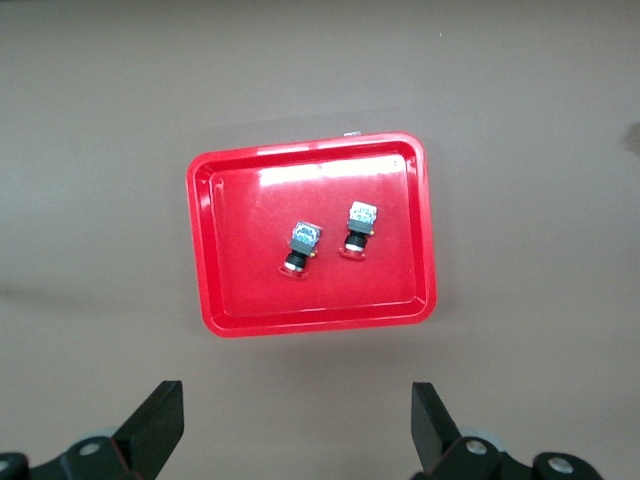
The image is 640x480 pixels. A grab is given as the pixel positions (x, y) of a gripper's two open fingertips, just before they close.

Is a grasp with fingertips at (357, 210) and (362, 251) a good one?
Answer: No

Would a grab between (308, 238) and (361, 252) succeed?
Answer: No

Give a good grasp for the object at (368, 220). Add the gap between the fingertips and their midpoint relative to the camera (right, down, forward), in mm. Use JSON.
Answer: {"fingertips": [[339, 228], [380, 235]], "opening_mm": 59, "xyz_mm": [53, -18, 558]}

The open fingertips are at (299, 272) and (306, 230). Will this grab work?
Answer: No

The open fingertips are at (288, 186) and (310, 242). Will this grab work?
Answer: No

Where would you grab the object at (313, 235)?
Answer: [[284, 242], [322, 260]]

